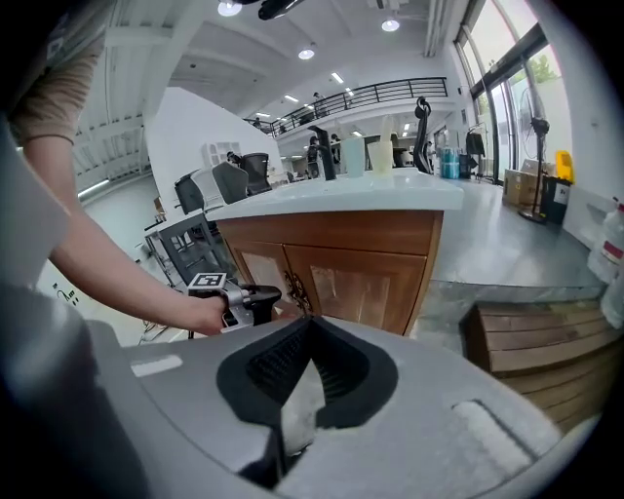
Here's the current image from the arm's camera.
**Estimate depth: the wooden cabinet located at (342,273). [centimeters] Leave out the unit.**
29.0

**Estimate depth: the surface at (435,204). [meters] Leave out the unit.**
0.142

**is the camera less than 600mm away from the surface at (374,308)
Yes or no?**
Yes.

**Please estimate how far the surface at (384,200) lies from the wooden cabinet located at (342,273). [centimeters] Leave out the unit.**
16.6

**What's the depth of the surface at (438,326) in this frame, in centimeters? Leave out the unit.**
59.8

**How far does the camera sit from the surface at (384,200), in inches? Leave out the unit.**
6.7

